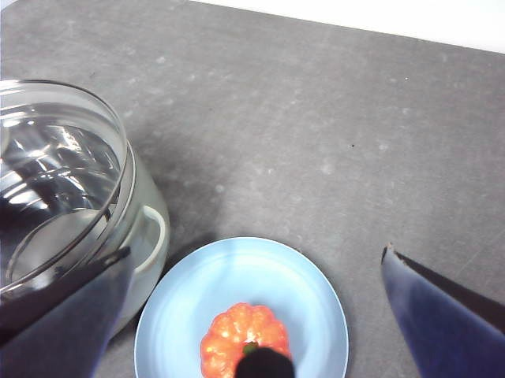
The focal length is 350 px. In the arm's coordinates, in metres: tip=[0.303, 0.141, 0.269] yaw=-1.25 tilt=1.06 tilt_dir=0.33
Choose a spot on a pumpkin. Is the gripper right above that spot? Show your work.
Pumpkin: pixel (246, 346)
Going straight down, the gripper lands: below the picture
Gap right in the picture ~ -0.011 m
Gap up in the picture ~ 0.021 m
Picture right, in the arm's axes = (cos(yaw), sin(yaw)) = (cos(-1.25), sin(-1.25)) = (0.315, -0.949)
Picture up, in the arm's axes = (-sin(yaw), cos(yaw)) = (0.949, 0.315)
Move = gap right * picture right + gap up * picture up = -0.011 * (0.315, -0.949) + 0.021 * (0.949, 0.315) = (0.016, 0.017) m
Target = tip + move = (0.303, 0.141) + (0.016, 0.017) = (0.319, 0.158) m
Distance to move = sqrt(0.016**2 + 0.017**2) = 0.023 m
Lined up (within 0.02 m)? 0.023 >= 0.02, so no
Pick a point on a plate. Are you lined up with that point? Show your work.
Plate: pixel (308, 291)
Going straight down, the gripper lands: below the picture
Gap right in the picture ~ 0.050 m
Gap up in the picture ~ 0.087 m
Picture right, in the arm's axes = (cos(yaw), sin(yaw)) = (cos(-1.25), sin(-1.25)) = (0.315, -0.949)
Picture up, in the arm's axes = (-sin(yaw), cos(yaw)) = (0.949, 0.315)
Move = gap right * picture right + gap up * picture up = 0.050 * (0.315, -0.949) + 0.087 * (0.949, 0.315) = (0.098, -0.020) m
Target = tip + move = (0.303, 0.141) + (0.098, -0.020) = (0.401, 0.121) m
Distance to move = sqrt(0.098**2 + (-0.020)**2) = 0.100 m
Lined up (within 0.02 m)? 0.100 >= 0.02, so no
